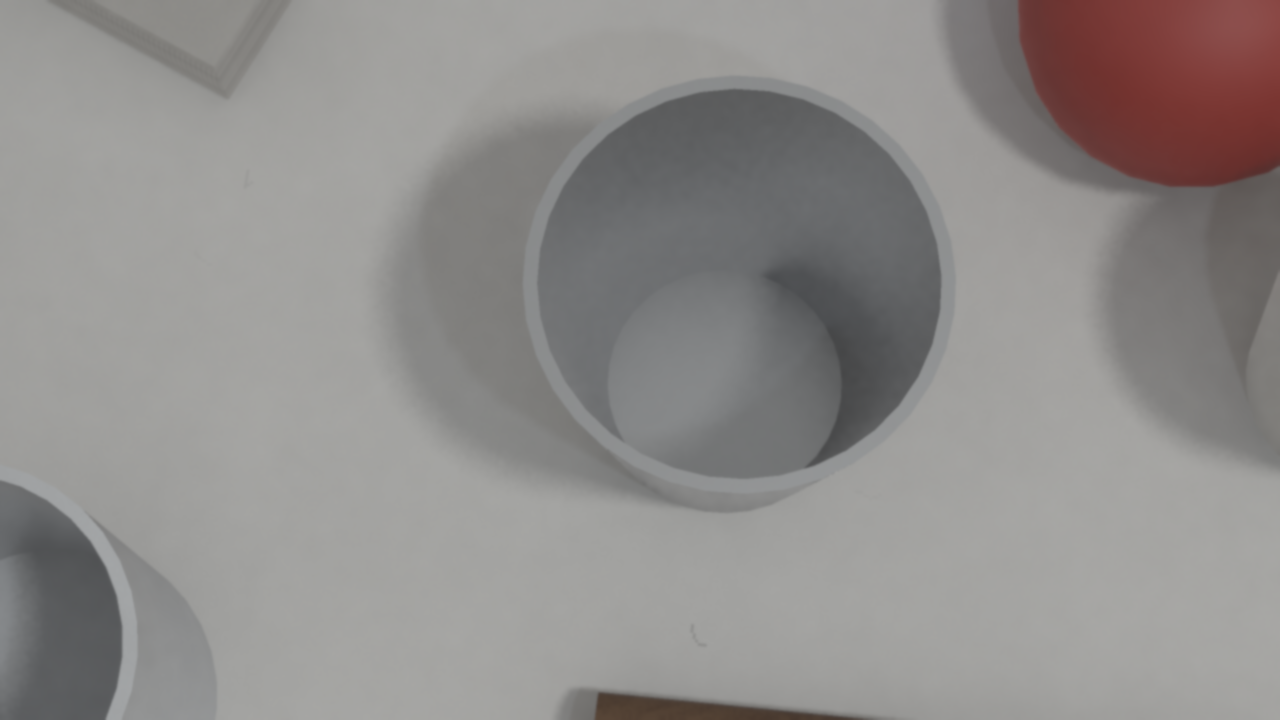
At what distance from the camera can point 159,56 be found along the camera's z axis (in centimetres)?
63.9

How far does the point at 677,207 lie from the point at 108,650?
0.172 metres

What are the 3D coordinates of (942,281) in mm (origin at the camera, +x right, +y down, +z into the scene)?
(63, -16, 530)

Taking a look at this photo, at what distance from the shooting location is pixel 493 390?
2.052 ft

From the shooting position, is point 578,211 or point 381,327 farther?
point 381,327

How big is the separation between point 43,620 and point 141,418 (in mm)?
54

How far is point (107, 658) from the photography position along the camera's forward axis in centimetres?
60.6

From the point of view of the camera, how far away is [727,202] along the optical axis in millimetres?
592

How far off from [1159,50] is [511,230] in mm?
166

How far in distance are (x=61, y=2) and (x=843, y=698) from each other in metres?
0.262

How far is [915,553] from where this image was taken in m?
0.616

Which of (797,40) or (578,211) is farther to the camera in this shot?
(797,40)

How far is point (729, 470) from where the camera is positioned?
617 millimetres

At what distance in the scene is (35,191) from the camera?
637 mm

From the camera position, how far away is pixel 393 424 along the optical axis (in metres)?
0.623

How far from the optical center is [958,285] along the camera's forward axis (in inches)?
24.87

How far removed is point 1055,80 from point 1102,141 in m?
0.018

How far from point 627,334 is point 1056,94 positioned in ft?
0.390

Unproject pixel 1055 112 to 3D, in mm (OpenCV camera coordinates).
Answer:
(99, -59, 605)

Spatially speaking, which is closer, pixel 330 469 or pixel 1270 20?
pixel 1270 20

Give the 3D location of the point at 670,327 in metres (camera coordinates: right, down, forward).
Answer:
(0.008, -0.008, 0.625)
